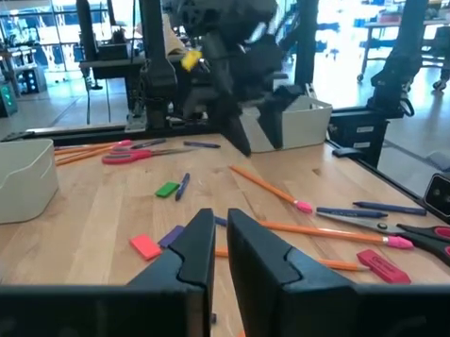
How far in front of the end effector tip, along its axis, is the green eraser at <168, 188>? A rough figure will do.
36 cm
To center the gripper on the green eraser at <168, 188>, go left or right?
left
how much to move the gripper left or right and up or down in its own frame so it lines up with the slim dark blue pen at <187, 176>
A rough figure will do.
2 cm to the left, then 14 cm down
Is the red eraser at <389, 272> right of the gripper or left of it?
right
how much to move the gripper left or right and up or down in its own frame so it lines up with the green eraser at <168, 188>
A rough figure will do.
5 cm to the left, then 14 cm down
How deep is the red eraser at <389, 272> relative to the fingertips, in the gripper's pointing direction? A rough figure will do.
16 cm
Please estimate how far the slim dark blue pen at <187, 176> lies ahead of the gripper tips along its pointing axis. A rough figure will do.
41 cm
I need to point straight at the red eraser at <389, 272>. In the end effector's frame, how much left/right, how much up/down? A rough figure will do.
19 cm to the right, then 15 cm down
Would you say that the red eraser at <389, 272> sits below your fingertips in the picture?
yes
